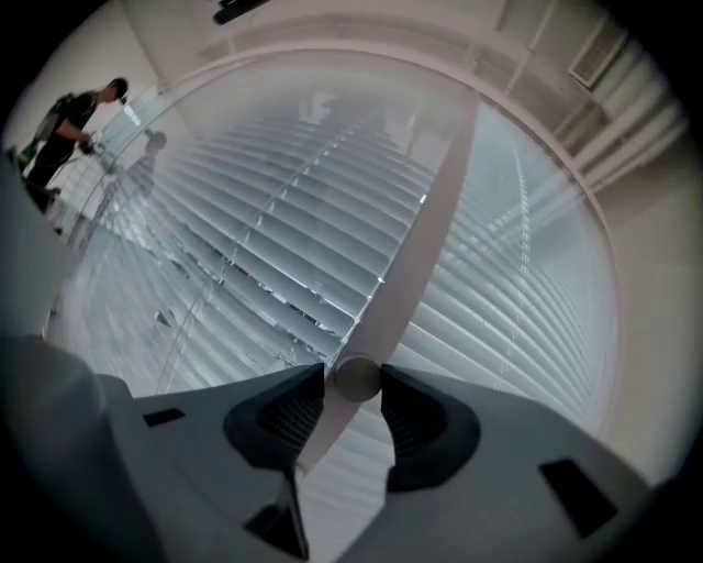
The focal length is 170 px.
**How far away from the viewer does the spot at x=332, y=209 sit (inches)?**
~6.7in

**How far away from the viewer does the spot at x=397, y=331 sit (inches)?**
~4.9in

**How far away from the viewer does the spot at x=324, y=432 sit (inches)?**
~4.0in

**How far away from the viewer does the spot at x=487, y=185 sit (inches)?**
~8.0in

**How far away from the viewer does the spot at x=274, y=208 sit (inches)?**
~6.6in

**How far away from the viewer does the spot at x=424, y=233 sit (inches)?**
~5.4in

